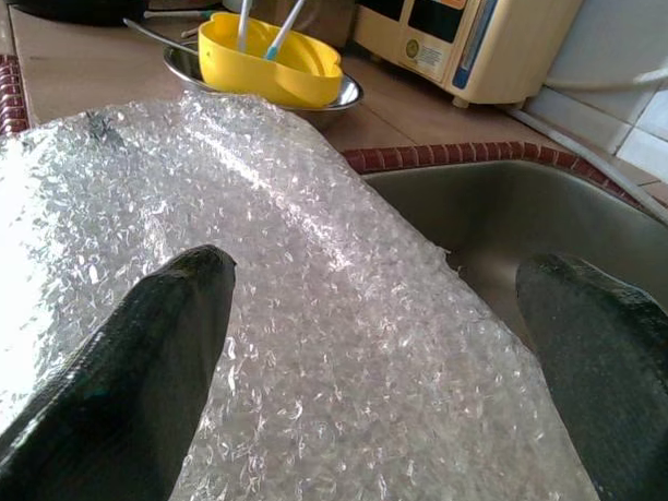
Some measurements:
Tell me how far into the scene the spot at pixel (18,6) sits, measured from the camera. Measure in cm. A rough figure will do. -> It's about 44cm away.
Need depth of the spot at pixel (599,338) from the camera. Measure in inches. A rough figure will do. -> The spot at pixel (599,338) sits about 3in away.
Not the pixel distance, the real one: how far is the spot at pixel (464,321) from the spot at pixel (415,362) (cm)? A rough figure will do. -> Close to 3cm.
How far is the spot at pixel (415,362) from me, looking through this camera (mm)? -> Estimated at 156mm.
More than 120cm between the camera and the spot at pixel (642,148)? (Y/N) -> N
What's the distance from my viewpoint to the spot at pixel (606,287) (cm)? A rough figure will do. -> It's 8cm away.
